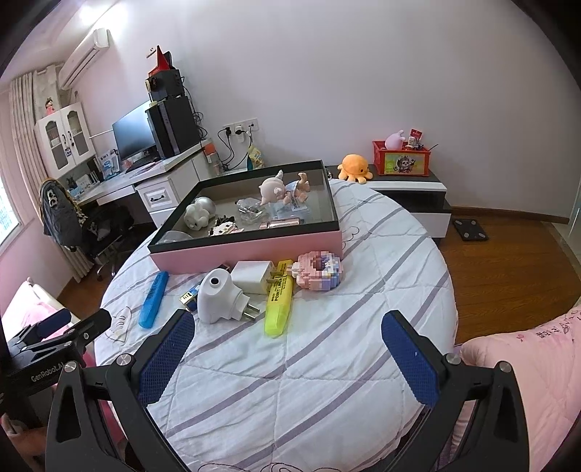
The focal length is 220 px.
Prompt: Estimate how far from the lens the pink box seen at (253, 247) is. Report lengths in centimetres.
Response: about 27.8 cm

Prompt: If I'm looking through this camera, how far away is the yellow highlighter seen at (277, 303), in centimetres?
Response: about 23.4 cm

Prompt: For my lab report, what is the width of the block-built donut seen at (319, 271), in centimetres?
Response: about 5.9 cm

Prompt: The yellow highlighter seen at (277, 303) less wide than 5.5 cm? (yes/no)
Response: yes

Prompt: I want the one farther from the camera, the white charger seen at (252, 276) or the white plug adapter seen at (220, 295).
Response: the white charger

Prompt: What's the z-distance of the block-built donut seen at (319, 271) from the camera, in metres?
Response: about 0.244 m

